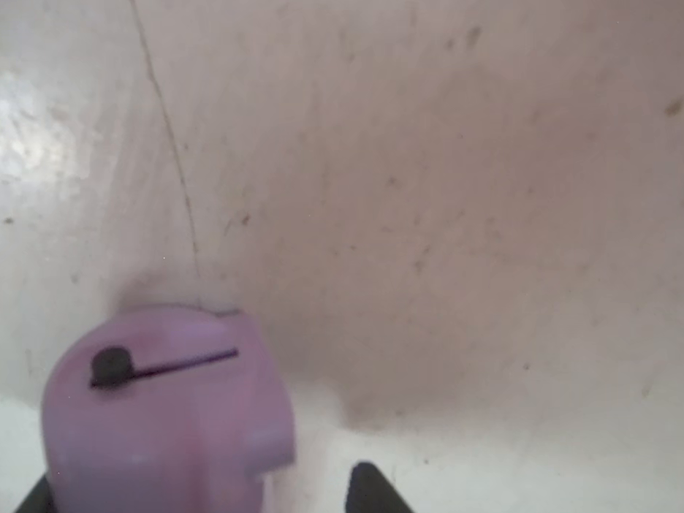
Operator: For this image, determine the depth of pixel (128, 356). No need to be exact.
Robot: Roughly 0.07 m.
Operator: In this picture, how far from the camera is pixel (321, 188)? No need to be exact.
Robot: Roughly 0.08 m.
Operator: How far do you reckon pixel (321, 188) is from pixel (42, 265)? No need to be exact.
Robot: Roughly 0.05 m.
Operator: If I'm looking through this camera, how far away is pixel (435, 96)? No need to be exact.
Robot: Roughly 0.08 m.
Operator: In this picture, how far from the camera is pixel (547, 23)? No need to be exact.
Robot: Roughly 0.08 m.
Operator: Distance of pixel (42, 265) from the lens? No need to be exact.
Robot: Roughly 0.08 m.
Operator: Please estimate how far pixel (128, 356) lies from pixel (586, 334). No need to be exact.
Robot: Roughly 0.09 m.
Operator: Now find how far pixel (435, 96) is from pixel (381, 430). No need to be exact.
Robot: Roughly 0.07 m.
